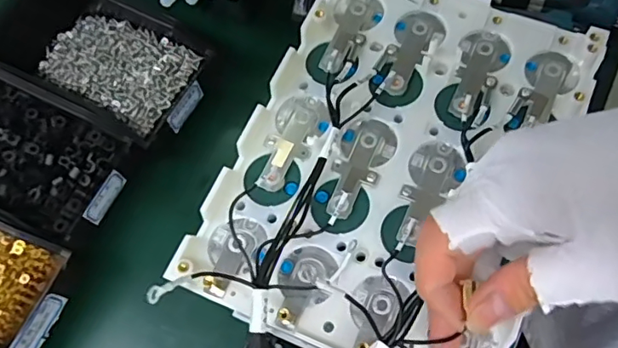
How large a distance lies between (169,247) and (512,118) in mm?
304

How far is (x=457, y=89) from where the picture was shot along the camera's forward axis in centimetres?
31.5

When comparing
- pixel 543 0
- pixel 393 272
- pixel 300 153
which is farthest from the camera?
pixel 543 0

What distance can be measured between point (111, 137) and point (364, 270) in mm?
266

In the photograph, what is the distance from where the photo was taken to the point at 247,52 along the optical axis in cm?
53.1

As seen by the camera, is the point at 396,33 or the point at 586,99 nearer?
the point at 586,99

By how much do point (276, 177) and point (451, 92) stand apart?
11.6 cm

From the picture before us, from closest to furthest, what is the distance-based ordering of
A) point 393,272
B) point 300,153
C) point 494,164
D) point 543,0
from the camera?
point 494,164, point 393,272, point 300,153, point 543,0

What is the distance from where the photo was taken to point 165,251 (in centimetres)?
46.7

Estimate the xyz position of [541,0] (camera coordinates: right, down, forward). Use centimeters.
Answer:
(21.0, -15.7, 47.2)

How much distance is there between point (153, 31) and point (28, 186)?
16.5 cm

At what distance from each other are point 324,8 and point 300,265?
0.536 ft

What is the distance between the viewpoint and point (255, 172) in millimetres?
311

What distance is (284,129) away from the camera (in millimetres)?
319

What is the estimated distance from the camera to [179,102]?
0.462 meters

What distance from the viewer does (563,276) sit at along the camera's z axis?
196 mm

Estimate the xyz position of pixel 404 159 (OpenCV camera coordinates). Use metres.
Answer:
(0.055, -0.008, 0.304)

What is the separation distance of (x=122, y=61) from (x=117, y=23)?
1.55 inches

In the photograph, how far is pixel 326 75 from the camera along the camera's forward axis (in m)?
0.331

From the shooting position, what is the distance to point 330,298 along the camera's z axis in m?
0.278

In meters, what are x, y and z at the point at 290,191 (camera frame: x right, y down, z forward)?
(-0.010, 0.010, 0.307)

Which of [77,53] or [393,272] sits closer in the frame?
[393,272]
